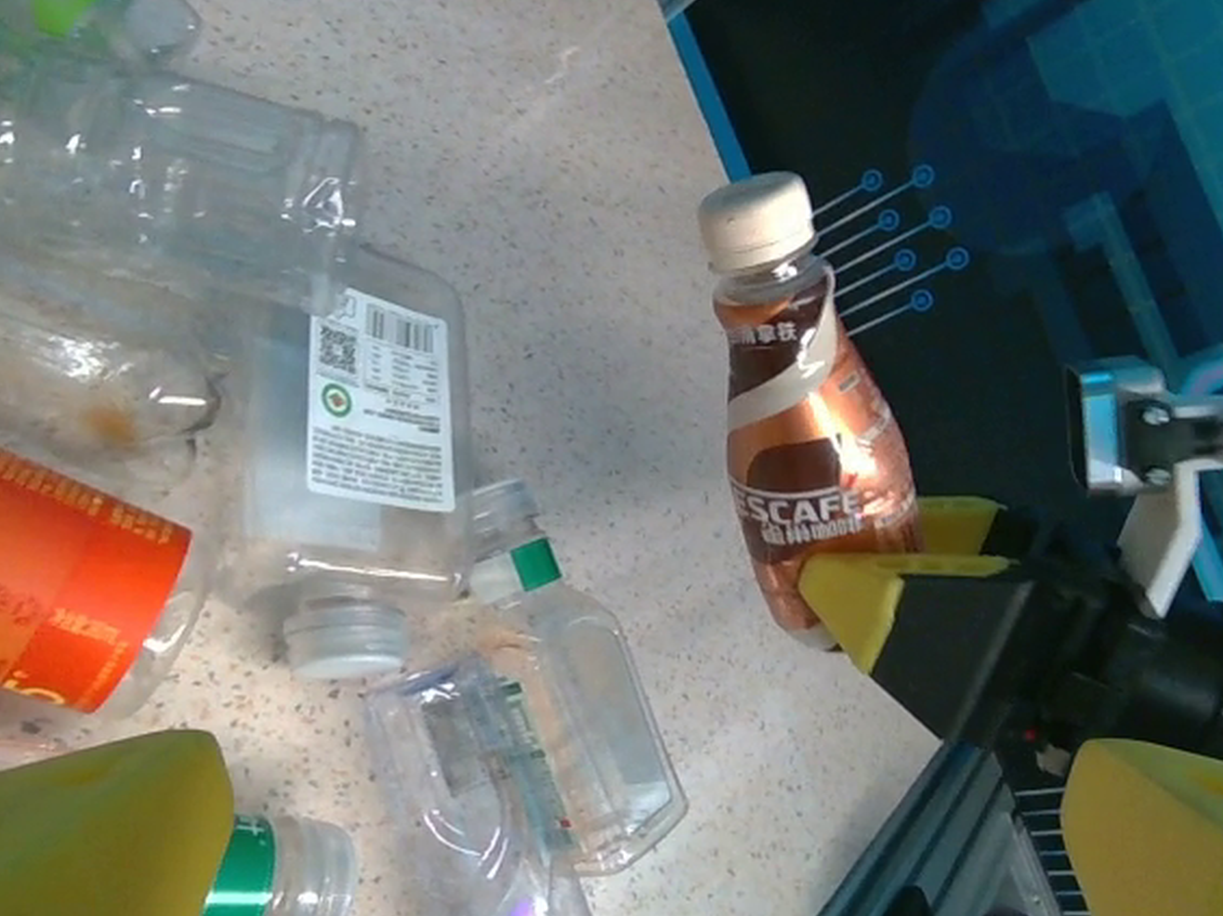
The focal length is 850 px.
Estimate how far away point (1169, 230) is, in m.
0.585
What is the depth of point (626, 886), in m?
0.388
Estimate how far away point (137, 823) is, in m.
0.079
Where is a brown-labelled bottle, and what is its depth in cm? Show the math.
Pixel: (821, 481)
Edges: (734, 183), (842, 550)
Apparent size = √((842 - 734)² + (550 - 183)²) = 383 px
True size ≈ 12.2 cm
Depth = focal length × true size / apparent size = 850 × 12.2 / 383 = 27.1 cm
